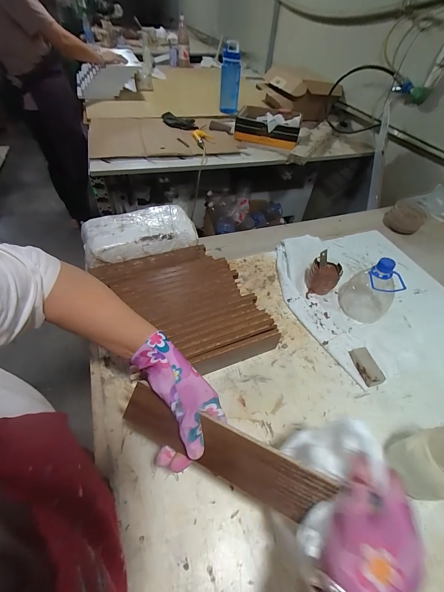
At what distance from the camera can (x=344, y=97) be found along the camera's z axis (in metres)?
1.506

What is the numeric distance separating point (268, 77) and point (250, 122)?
968mm

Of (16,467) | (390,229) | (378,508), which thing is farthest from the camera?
(390,229)

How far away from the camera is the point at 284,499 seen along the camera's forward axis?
27.8 centimetres

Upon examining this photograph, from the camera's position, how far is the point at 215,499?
14.42 inches

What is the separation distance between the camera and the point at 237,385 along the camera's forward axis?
18.79 inches

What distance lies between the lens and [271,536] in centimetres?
34.8

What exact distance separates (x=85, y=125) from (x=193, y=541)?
1.938 m

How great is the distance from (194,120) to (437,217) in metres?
1.262

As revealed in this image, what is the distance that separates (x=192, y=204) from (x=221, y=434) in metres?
1.613

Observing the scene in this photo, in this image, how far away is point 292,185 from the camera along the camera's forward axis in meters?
1.713

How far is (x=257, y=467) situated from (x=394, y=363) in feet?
1.282

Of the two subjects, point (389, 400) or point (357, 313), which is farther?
point (357, 313)

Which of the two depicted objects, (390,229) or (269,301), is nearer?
(269,301)

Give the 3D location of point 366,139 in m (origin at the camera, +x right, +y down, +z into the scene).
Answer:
(0.772, -0.835, 1.423)

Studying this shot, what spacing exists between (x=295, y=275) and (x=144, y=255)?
0.371 m

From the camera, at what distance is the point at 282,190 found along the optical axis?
1737mm

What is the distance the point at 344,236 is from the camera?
80.9 cm

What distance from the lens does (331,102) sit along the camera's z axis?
5.060 feet

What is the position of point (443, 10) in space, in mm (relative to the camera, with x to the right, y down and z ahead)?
(831, -1069, 1000)

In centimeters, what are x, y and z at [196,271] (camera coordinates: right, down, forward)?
(-5.8, -5.5, 59.3)

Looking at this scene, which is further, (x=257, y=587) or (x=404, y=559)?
(x=257, y=587)

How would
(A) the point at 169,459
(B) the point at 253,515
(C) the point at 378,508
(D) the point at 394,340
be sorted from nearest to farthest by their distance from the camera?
(C) the point at 378,508
(A) the point at 169,459
(B) the point at 253,515
(D) the point at 394,340
